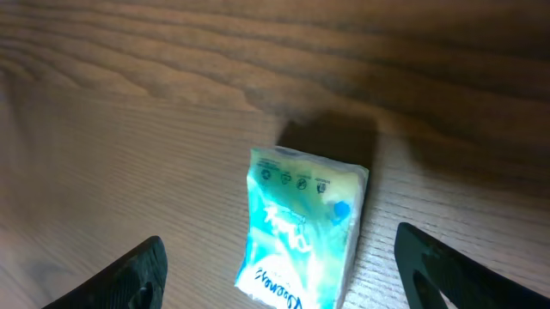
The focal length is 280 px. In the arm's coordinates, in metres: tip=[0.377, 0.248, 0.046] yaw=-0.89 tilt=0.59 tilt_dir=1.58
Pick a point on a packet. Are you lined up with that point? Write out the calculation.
Packet: pixel (306, 187)
Going straight down, the gripper lands at: (299, 233)
Offset right in the picture: about 0.003 m
Offset up in the picture: about 0.020 m
Picture right, in the arm's axes = (cos(yaw), sin(yaw)) = (cos(-0.89), sin(-0.89)) = (0.629, -0.777)
Picture up, in the arm's axes = (-sin(yaw), cos(yaw)) = (0.777, 0.629)
Move = offset right * picture right + offset up * picture up = 0.003 * (0.629, -0.777) + 0.020 * (0.777, 0.629) = (0.017, 0.010) m
New position = tip + move = (0.377, 0.248) + (0.017, 0.010) = (0.394, 0.258) m
Length of the move = sqrt(0.017^2 + 0.010^2) = 0.01972 m
Lined up (within 0.02 m)? 0.01972 < 0.02, so yes
